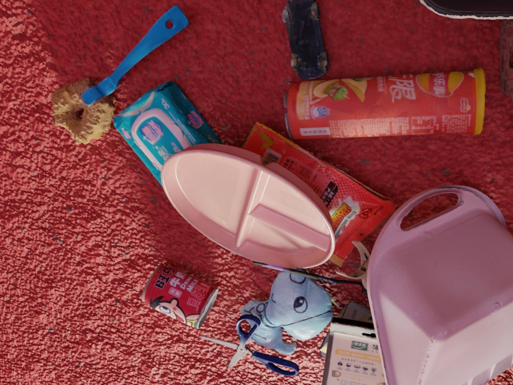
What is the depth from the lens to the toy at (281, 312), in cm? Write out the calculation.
Edges: (256, 343), (320, 285)
Actual size across the line of sight ≈ 12.6 cm
Apparent size = √((320 − 256)² + (343 − 285)²) = 86 px
Focal length ≈ 490 px
Distance from the camera = focal length × actual size ÷ apparent size = 490 × 12.6 ÷ 86 = 71.8 cm
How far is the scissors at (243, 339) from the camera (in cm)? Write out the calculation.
Edges: (243, 315), (294, 376)
Actual size across the line of sight ≈ 12.1 cm
Apparent size = √((294 − 243)² + (376 − 315)²) = 80 px
Distance from the camera = focal length × actual size ÷ apparent size = 490 × 12.1 ÷ 80 = 74.1 cm
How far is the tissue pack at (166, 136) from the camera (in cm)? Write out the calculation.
Edges: (169, 81), (217, 143)
Actual size across the line of sight ≈ 10.2 cm
Apparent size = √((217 − 169)² + (143 − 81)²) = 78 px
Distance from the camera = focal length × actual size ÷ apparent size = 490 × 10.2 ÷ 78 = 64.1 cm
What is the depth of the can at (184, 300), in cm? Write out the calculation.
Edges: (147, 281), (210, 309)
Actual size across the line of sight ≈ 10.2 cm
Apparent size = √((210 − 147)² + (309 − 281)²) = 69 px
Distance from the camera = focal length × actual size ÷ apparent size = 490 × 10.2 ÷ 69 = 72.4 cm
